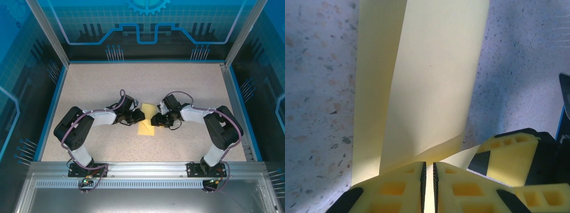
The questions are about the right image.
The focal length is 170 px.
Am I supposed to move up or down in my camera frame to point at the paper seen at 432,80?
up

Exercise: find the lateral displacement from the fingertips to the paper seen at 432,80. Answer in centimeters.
right 0.1 cm

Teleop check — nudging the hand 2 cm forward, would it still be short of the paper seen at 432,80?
yes

